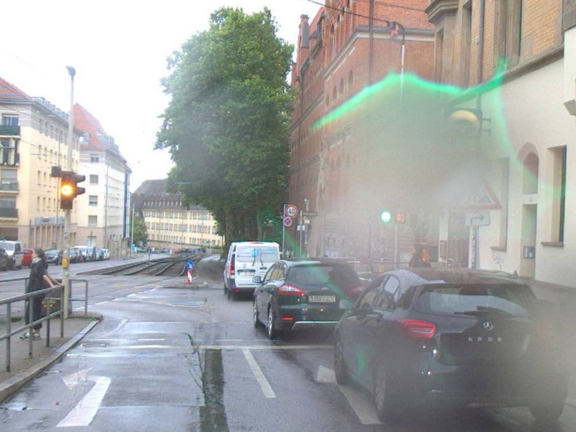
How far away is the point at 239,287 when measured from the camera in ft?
105

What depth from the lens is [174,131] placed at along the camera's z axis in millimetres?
77282

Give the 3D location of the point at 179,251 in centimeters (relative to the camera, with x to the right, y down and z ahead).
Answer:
(-451, 144, 4099)

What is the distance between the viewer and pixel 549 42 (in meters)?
19.0

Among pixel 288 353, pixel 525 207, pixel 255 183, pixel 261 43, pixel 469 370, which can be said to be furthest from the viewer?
pixel 261 43

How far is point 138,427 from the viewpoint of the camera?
881 centimetres

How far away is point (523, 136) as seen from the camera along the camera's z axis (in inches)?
805

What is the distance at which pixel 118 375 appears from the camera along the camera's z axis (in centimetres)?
1279

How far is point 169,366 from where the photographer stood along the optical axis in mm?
13819

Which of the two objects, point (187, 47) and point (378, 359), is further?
point (187, 47)

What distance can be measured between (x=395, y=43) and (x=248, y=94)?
1005 inches

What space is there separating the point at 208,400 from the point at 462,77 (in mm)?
17258

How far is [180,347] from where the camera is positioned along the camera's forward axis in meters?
16.6

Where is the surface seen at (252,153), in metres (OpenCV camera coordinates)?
(-2.57, -4.31, 71.48)

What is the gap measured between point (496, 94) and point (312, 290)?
25.3 feet

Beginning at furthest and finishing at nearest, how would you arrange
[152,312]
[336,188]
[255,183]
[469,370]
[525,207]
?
[255,183]
[336,188]
[152,312]
[525,207]
[469,370]

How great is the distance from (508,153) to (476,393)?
1355 cm

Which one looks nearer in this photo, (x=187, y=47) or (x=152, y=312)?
(x=152, y=312)

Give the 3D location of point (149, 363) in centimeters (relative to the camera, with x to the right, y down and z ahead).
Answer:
(-204, 207, 1451)

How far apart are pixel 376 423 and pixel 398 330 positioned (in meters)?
0.86

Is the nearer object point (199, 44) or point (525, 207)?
point (525, 207)

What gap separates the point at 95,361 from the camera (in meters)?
14.4

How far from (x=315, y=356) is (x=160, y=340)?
349cm
